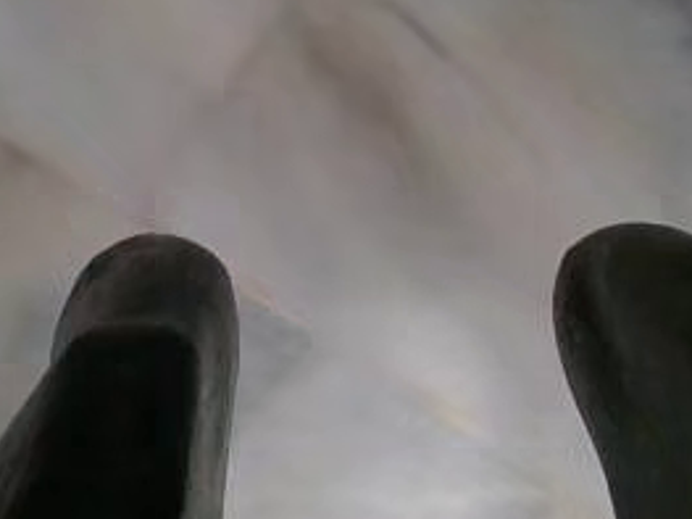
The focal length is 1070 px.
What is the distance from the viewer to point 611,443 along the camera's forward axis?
3.50 inches

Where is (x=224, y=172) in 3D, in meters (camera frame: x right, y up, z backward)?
(-0.077, 0.054, -0.668)

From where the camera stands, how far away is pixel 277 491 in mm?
660

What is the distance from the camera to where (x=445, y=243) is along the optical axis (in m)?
0.69

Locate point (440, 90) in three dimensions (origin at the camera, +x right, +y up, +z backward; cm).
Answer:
(6.0, 10.9, -69.6)

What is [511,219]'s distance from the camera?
2.286ft

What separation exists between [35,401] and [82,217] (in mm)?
592

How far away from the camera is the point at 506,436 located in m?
0.69

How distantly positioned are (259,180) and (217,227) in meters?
0.04

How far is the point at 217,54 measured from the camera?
26.47 inches

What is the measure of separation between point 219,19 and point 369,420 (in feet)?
0.89

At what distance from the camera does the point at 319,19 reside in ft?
2.25

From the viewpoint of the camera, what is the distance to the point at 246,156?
2.201 feet

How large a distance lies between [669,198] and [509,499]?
222mm

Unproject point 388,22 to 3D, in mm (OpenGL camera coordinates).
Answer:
(26, 153, -693)

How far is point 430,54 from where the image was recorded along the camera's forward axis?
69.7 cm

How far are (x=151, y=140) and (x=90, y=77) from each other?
55mm

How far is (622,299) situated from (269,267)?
0.58m
